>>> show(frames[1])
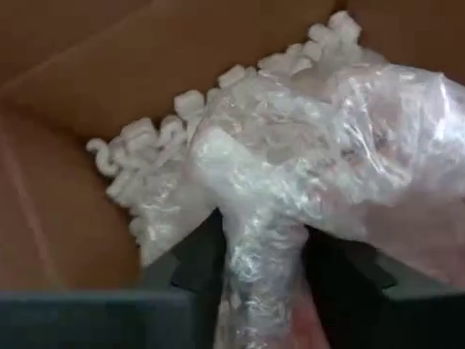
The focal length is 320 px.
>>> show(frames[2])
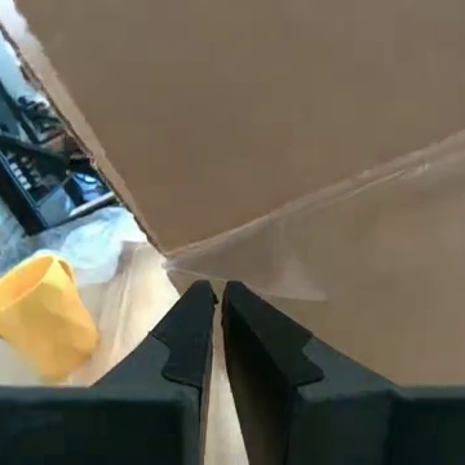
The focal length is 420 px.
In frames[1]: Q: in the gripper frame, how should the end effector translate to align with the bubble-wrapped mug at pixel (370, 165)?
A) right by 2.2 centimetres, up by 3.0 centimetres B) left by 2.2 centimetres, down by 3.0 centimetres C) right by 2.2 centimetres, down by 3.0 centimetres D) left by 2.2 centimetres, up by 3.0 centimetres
A)
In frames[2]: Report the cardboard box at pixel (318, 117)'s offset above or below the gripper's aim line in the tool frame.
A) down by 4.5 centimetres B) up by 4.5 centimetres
B)
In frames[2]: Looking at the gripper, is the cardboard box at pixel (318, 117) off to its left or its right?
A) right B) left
A)
